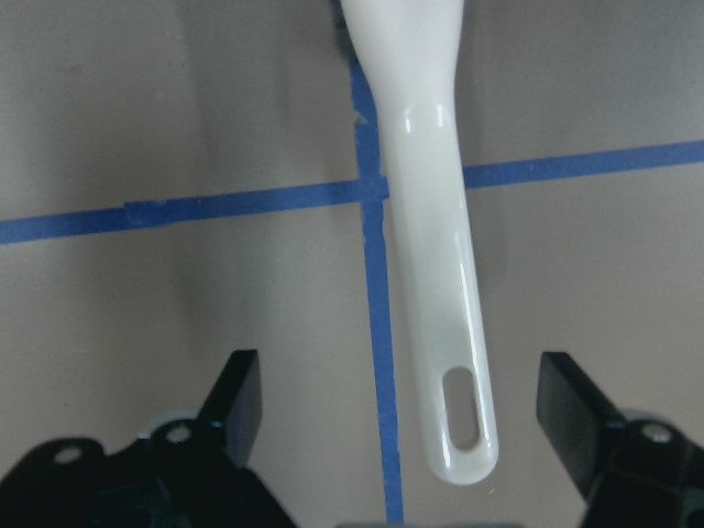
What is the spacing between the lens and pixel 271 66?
0.653 feet

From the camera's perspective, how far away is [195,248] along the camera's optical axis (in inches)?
8.67

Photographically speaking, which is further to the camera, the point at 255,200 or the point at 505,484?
the point at 505,484

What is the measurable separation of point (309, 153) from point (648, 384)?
216 millimetres

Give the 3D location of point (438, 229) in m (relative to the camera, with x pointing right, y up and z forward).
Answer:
(0.024, 0.010, 0.158)

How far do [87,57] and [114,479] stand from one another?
16.1 cm

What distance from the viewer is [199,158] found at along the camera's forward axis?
0.208 metres

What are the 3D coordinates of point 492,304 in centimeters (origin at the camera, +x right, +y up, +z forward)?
(6.3, -2.0, 24.6)

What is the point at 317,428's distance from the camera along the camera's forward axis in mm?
259

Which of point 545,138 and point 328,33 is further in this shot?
point 545,138

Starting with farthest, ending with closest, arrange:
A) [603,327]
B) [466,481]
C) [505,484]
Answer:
[505,484]
[603,327]
[466,481]

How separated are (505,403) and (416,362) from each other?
0.407ft

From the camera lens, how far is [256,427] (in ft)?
0.464

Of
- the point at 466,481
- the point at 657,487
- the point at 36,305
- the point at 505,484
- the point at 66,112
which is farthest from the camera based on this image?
the point at 505,484

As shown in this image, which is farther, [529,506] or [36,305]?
[529,506]

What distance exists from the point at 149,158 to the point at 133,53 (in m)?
0.039

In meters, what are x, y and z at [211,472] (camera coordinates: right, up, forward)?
(-0.028, -0.039, 0.095)

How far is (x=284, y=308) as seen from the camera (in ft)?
0.770

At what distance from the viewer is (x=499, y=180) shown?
225 mm

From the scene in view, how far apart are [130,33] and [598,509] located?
0.675ft

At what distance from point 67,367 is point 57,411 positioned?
0.081 feet

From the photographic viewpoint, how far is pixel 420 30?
0.149 m

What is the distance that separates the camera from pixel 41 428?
0.241 metres
